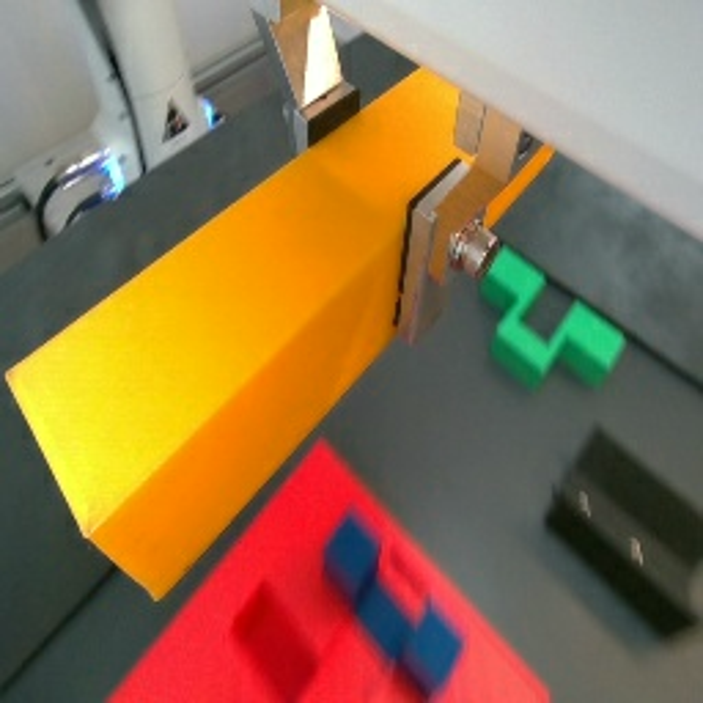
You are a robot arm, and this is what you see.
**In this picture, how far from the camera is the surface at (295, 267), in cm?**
Estimated at 11.8 centimeters.

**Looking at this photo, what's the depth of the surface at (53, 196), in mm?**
Roughly 571 millimeters from the viewpoint.

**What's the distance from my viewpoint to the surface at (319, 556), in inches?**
13.5 inches or so.

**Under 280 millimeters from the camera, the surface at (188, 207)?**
No

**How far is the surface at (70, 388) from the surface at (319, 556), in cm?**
Approximately 27.5 centimeters.

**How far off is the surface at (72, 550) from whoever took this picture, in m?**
The camera is 0.368 meters from the surface at (72, 550).

